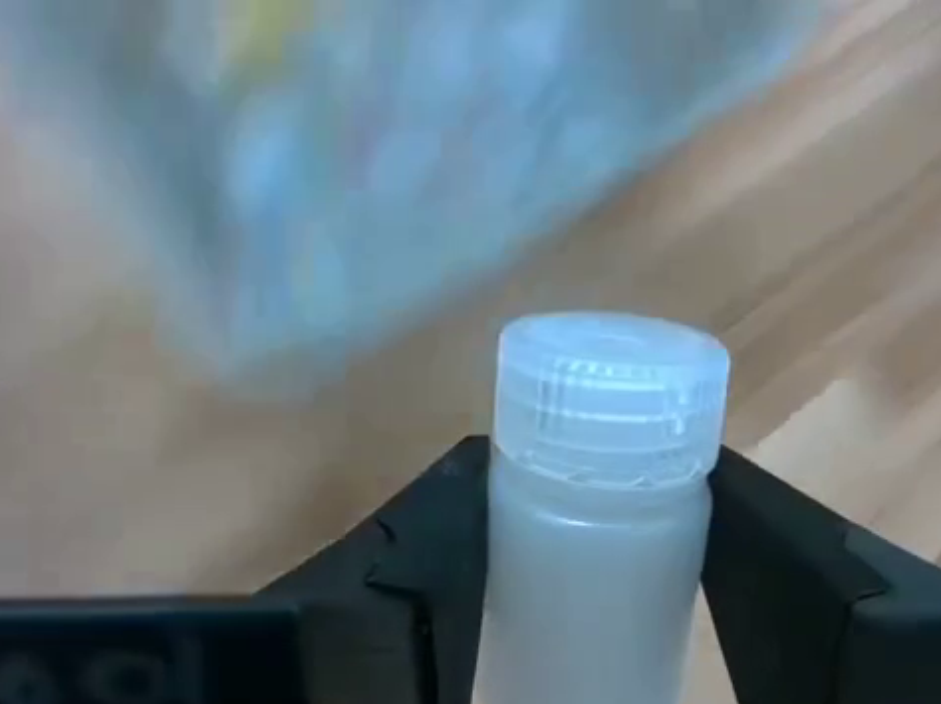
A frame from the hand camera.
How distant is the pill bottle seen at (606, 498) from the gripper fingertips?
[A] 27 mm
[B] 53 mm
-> A
